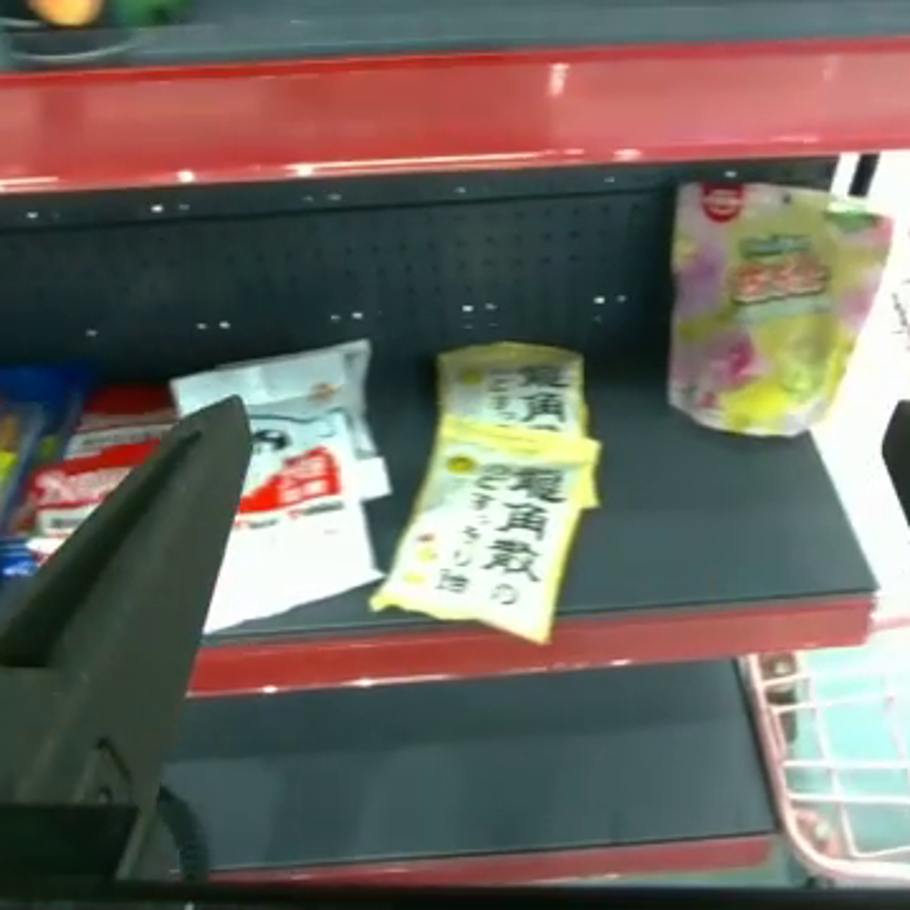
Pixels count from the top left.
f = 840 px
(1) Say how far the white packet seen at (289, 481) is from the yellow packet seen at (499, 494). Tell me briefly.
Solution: 16.4 cm
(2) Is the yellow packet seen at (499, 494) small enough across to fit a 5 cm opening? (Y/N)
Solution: N
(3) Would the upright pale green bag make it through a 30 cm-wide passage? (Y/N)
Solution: Y
